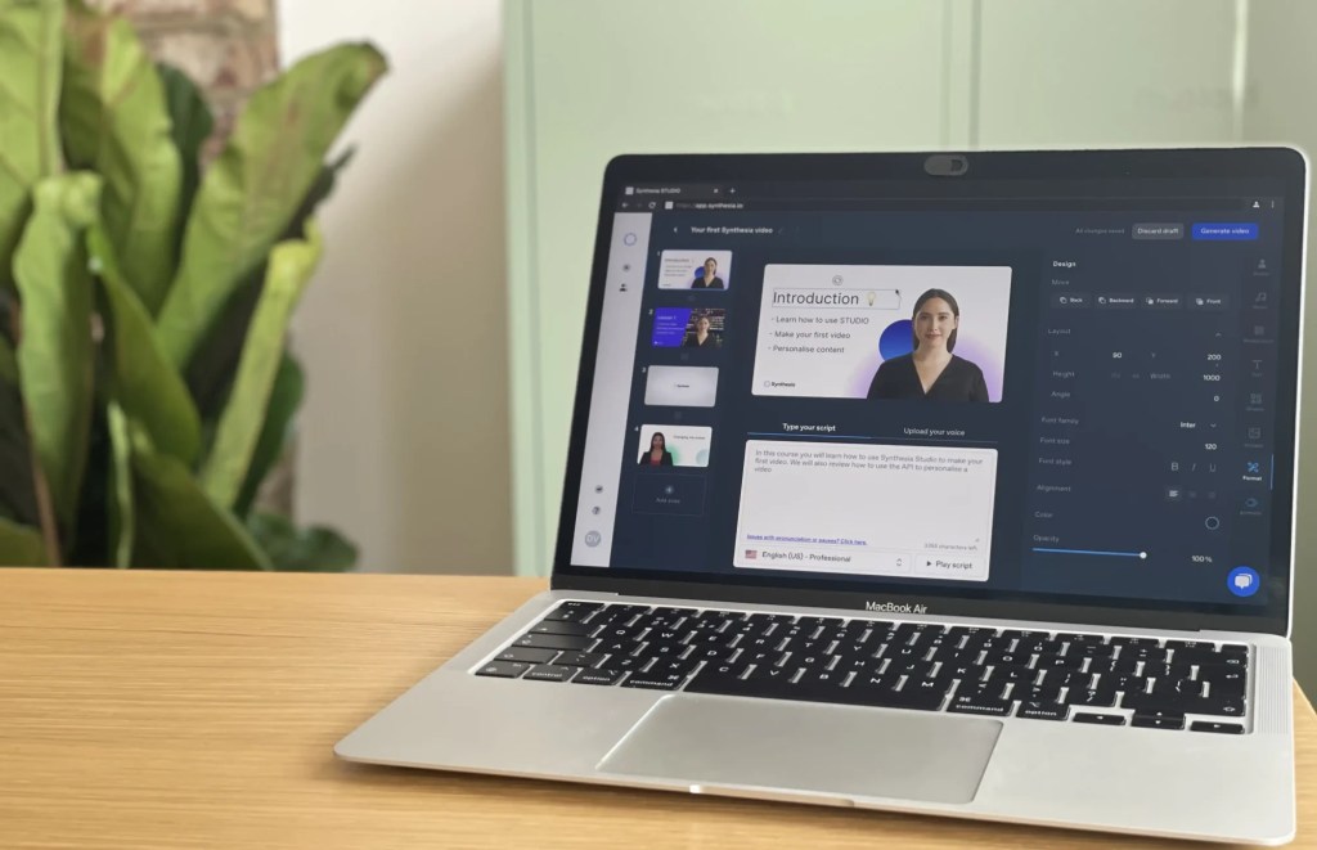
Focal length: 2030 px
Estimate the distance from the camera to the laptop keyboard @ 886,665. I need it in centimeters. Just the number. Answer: 70.9
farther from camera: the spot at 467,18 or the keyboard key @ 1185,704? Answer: spot at 467,18
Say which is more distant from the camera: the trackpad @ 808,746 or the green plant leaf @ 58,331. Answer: green plant leaf
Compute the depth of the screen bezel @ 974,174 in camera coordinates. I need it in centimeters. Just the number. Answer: 80.6
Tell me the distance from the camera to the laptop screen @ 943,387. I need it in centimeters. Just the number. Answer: 78.4
